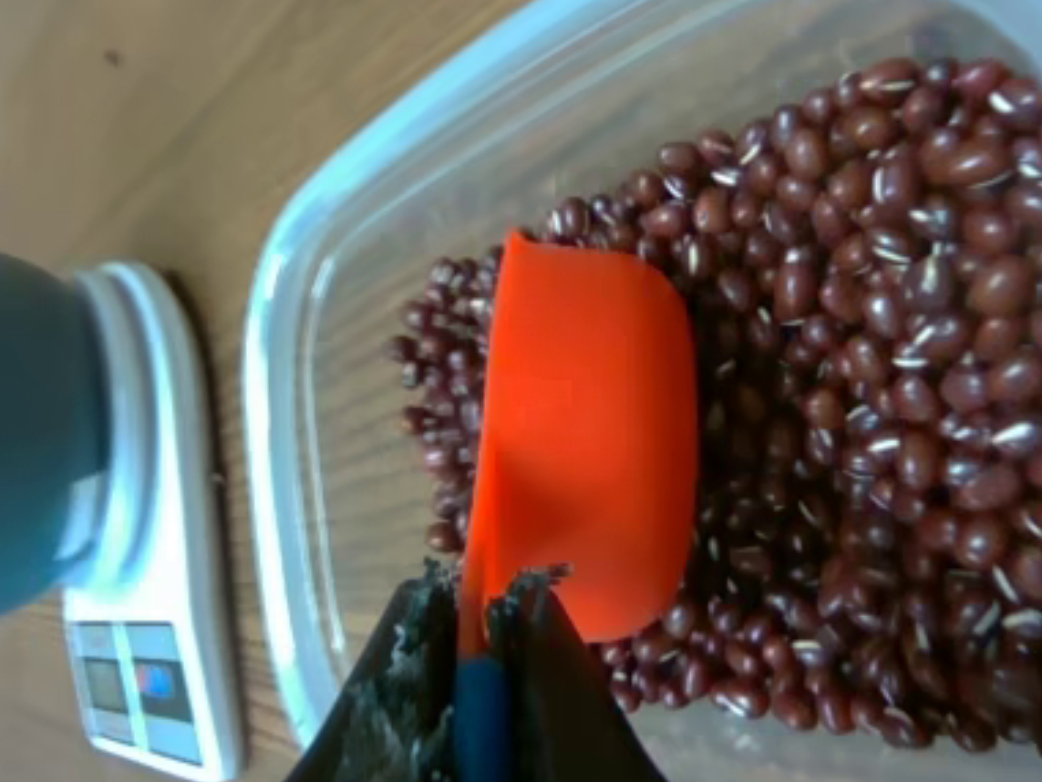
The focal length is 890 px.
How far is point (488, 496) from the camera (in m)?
0.11
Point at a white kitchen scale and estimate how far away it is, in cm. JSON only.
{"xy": [143, 600], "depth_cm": 36.3}
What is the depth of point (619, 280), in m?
0.14
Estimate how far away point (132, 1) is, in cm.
46.6
